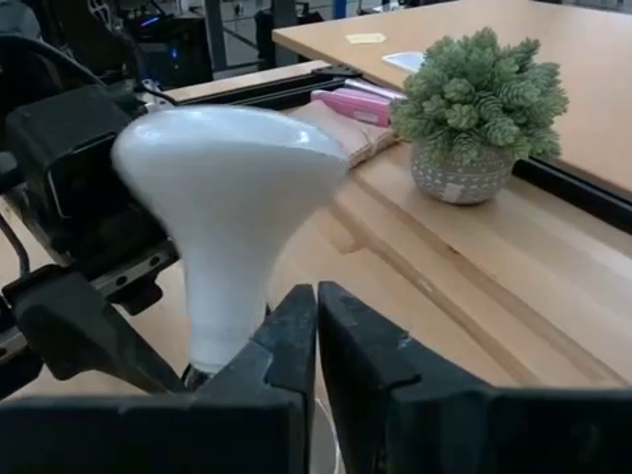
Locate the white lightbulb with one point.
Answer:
[223, 184]

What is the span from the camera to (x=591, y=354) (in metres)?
0.288

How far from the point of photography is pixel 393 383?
0.062 meters

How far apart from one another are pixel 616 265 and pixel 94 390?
0.396 m

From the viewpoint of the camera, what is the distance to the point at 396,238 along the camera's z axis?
0.385 m

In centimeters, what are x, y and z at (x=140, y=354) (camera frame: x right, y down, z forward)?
(-6.5, 4.4, 15.3)

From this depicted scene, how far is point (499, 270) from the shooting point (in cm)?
35.2

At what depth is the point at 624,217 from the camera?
0.389 metres

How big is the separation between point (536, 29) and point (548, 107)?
0.748 metres

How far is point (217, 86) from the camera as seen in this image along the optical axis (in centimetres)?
69.8

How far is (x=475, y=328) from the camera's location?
30.5 cm

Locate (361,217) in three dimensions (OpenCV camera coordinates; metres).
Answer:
(0.041, -0.018, 0.410)

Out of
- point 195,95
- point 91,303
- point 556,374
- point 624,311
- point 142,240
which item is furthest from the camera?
point 195,95

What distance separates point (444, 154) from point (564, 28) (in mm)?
807

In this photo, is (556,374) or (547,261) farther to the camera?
(547,261)

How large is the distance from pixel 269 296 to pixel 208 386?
27.2cm

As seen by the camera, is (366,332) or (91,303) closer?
(366,332)

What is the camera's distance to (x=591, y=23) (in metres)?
0.972
